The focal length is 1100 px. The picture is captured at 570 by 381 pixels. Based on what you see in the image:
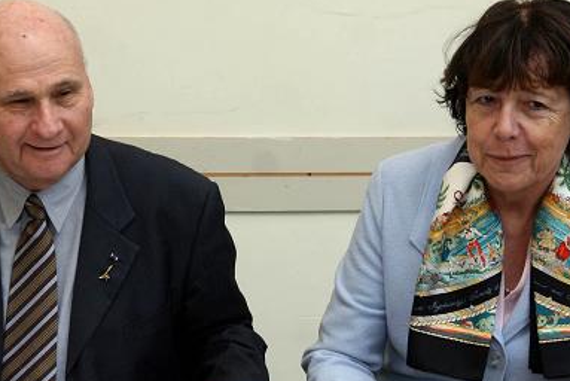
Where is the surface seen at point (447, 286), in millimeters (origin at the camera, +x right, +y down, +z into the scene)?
(322, 191, 2185)

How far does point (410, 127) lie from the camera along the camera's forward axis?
3.81 metres

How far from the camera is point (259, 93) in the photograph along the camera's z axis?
145 inches

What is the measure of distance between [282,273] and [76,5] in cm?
112

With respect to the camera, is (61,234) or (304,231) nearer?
(61,234)

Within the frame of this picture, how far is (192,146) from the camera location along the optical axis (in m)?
3.64

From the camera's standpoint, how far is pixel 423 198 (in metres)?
2.30

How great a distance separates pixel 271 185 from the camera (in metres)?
3.71

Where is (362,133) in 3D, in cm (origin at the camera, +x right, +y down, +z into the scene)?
(26, -20, 377)

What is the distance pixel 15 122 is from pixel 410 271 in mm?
847

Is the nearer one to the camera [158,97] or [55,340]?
[55,340]

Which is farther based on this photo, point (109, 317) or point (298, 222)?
point (298, 222)

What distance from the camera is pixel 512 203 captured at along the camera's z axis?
228 centimetres

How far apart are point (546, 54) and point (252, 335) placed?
0.84 metres

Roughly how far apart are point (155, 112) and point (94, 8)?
38 cm

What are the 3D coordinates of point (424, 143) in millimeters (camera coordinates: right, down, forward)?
(482, -161, 3811)

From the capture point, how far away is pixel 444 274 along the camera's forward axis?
219 cm

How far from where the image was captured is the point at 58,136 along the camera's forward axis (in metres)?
2.22

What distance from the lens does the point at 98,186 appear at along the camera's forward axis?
2.34 metres

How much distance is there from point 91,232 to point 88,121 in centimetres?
23

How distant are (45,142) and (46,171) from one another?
0.20 feet
